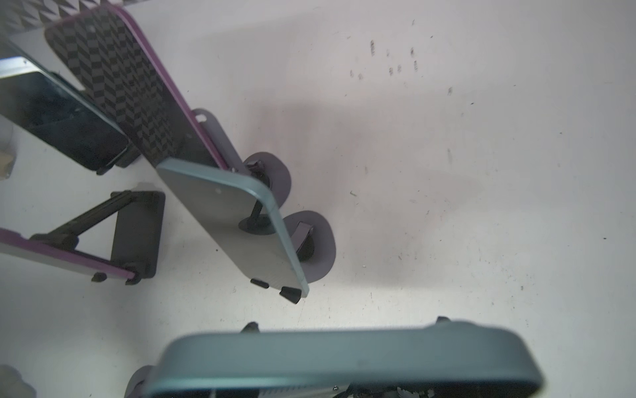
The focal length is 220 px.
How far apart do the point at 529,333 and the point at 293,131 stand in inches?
13.38

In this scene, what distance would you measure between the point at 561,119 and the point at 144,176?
1.790 ft

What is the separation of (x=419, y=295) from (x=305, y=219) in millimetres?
153

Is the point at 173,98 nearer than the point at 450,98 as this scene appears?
Yes

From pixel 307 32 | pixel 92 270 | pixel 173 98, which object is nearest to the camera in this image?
pixel 173 98

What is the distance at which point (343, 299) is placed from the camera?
0.848 feet

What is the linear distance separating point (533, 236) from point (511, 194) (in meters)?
0.046

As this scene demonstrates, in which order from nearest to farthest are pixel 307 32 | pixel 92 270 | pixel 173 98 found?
pixel 173 98 < pixel 92 270 < pixel 307 32

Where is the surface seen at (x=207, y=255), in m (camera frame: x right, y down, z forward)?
(-0.171, 0.058, 0.296)

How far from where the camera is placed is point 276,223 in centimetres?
12.4

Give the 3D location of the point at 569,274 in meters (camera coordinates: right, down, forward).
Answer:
(0.237, 0.061, 0.226)

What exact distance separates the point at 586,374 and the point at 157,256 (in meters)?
0.505

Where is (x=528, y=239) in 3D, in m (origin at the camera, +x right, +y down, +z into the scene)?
(0.203, 0.029, 0.236)

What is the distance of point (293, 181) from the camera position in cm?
29.0

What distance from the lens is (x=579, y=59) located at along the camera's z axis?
254 millimetres

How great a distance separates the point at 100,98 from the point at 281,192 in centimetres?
17.3

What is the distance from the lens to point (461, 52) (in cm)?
27.7

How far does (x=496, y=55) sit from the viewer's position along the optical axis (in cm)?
27.0

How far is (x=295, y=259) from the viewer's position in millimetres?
160

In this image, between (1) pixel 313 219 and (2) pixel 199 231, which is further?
(2) pixel 199 231

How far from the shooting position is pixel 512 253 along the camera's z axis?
0.237m

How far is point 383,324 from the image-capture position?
248 millimetres

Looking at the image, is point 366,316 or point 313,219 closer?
point 366,316
